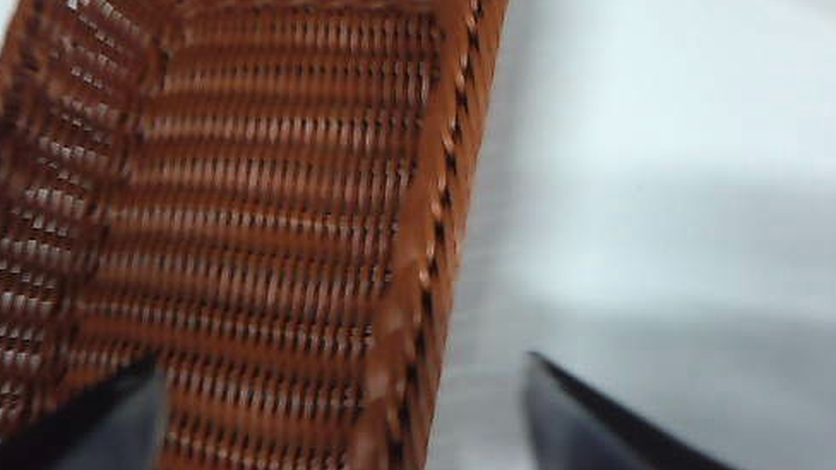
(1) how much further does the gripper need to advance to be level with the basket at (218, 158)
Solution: About 8.6 in along the axis.
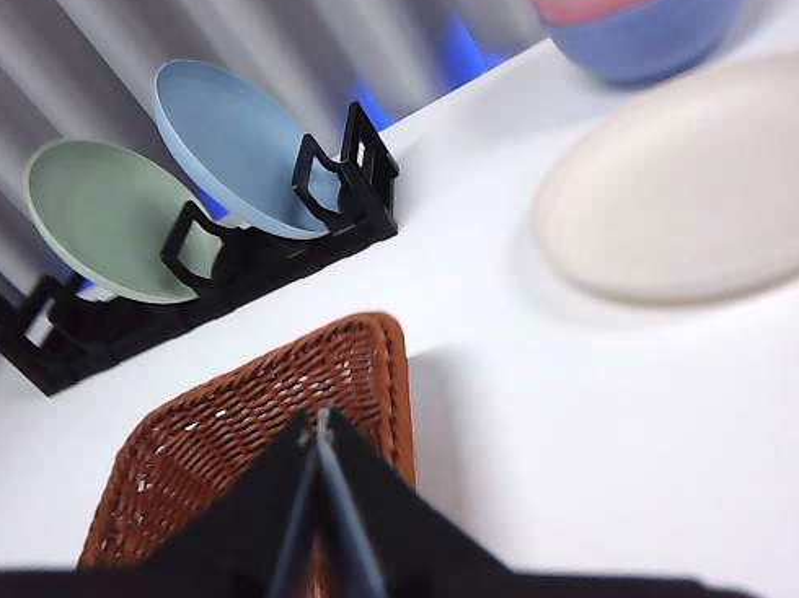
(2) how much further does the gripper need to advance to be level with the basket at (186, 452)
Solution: About 10.5 in along the axis.
